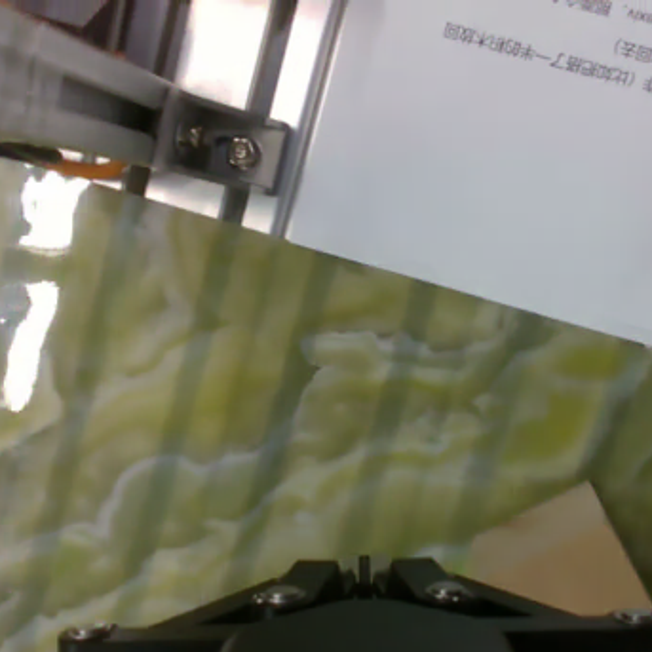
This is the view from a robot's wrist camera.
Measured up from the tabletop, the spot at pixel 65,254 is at 0.0 inches.
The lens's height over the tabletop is 12.7 inches.
